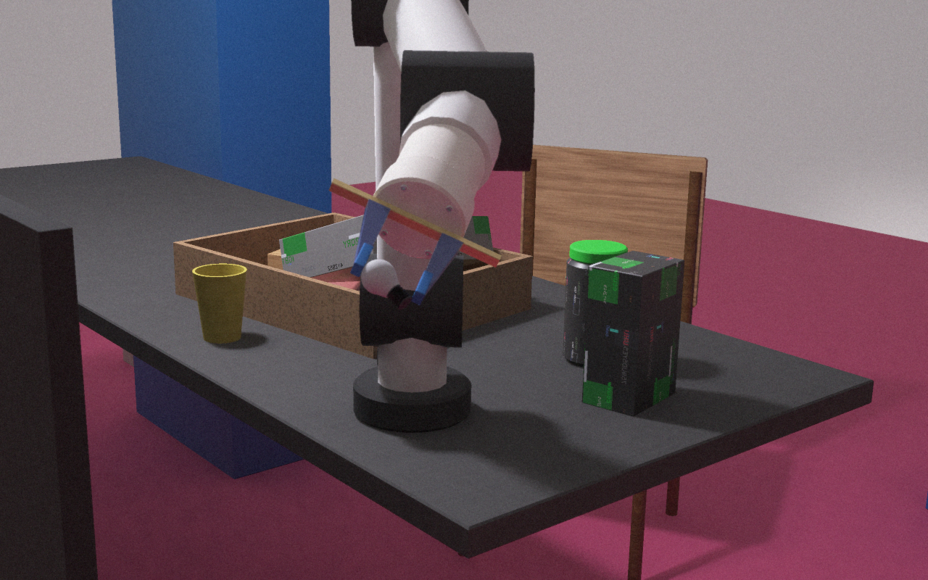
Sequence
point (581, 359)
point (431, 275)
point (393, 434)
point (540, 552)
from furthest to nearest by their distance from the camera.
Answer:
point (540, 552) > point (581, 359) > point (393, 434) > point (431, 275)

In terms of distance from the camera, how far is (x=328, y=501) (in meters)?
2.785

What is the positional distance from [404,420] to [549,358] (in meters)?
0.293

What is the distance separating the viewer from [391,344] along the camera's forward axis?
45.94 inches

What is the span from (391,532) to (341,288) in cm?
135.8

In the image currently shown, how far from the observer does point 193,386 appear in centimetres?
134.0

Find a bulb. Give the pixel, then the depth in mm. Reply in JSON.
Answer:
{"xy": [384, 283], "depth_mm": 746}

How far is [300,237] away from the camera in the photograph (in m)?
1.505

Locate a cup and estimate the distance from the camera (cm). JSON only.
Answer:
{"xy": [220, 301], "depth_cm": 140.4}

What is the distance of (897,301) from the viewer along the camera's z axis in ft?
15.080

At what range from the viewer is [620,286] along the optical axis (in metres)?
1.192

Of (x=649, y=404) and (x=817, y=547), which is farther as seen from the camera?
(x=817, y=547)

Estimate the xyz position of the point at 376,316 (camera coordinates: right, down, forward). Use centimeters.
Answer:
(-8.6, 2.6, 114.1)

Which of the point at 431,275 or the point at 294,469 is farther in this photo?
the point at 294,469

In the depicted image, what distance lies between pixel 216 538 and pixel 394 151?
1.735 metres

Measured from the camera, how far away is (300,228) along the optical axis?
177.1 centimetres

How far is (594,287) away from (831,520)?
1.778 metres

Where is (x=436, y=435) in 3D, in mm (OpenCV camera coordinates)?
(-27, 145, 1156)

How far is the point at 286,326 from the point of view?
4.853ft
